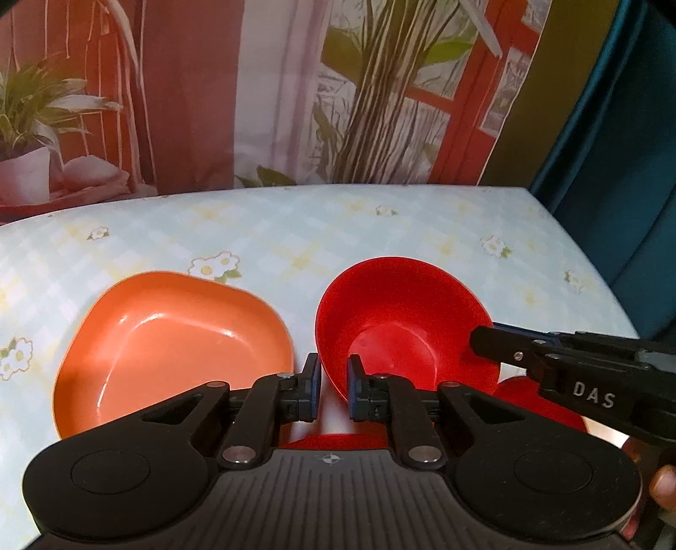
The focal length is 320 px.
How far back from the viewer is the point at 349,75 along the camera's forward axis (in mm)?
320

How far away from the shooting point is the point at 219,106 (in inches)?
12.49

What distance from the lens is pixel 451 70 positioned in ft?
1.061

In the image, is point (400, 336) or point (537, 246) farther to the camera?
point (537, 246)

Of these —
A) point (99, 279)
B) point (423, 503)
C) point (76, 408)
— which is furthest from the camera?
point (99, 279)

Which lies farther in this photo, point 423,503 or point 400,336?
point 400,336

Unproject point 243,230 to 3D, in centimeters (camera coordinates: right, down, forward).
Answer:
(-8.5, -5.2, 29.1)

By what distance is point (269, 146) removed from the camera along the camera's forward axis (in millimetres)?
382

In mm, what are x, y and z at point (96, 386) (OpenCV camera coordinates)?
(-157, 68, 159)

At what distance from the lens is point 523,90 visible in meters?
0.352

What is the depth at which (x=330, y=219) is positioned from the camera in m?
0.324

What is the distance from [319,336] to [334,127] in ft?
1.019

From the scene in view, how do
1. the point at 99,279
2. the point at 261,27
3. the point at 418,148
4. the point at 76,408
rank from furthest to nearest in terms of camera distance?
1. the point at 418,148
2. the point at 261,27
3. the point at 99,279
4. the point at 76,408

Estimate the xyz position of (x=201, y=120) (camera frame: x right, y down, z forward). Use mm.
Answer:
(-159, -201, 325)

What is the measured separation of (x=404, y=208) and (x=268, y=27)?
0.268 metres

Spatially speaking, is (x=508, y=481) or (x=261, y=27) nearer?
(x=508, y=481)

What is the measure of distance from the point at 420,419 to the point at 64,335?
0.860 feet

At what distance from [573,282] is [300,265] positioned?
0.365 meters

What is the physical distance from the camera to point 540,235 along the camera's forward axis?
39.6 centimetres

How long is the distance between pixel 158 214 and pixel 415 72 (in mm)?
349

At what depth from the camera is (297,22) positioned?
254 mm

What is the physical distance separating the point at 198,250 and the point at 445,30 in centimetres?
38.6

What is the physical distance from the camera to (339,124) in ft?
1.224
